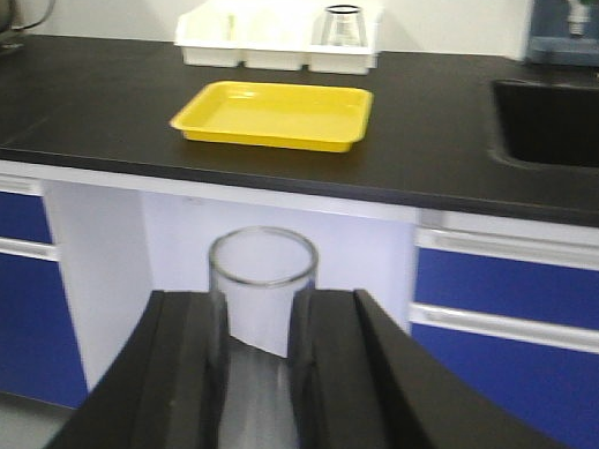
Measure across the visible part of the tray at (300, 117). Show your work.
Physical span ≈ 34.1 cm
Edges: (181, 110), (366, 121)
Span in the image = √((366 − 181)² + (121 − 110)²) = 185 px
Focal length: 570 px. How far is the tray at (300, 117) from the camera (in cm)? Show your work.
Depth = focal length × physical span / span in the image = 570 × 34.1 / 185 = 105.1 cm
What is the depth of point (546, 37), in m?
1.342
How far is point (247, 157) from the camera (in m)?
0.946
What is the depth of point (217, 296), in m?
0.113
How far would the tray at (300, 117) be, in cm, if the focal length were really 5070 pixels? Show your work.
Depth = focal length × physical span / span in the image = 5070 × 34.1 / 185 = 934.5 cm
